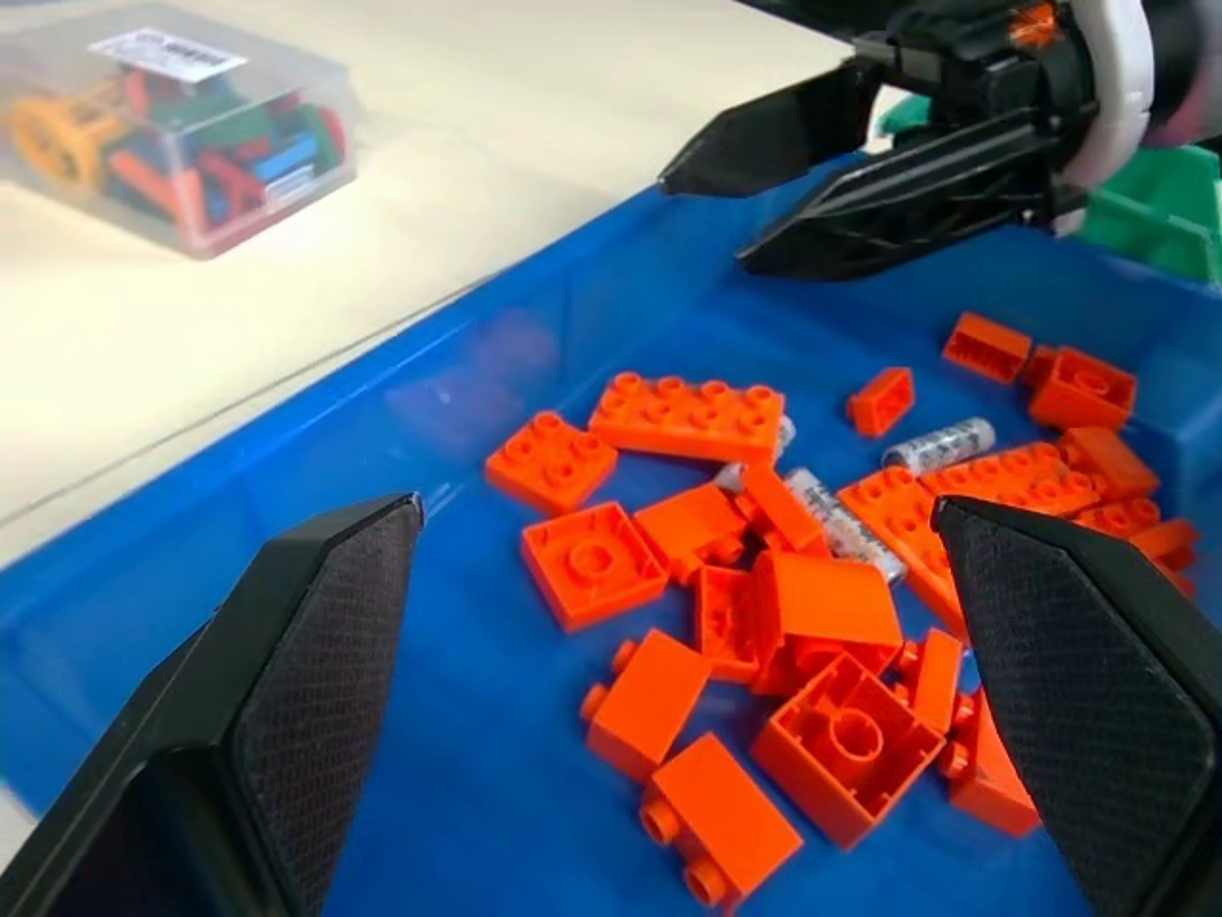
Along its longest axis, the orange brick at [638, 715] measures 1.3 inches.
Measured across, the orange brick at [638, 715] comes to 0.7 inches.
The distance from the camera to the orange brick at [638, 715] is 6.9 inches.
In this image, the depth of the battery at [965, 440] is roughly 10.6 inches.
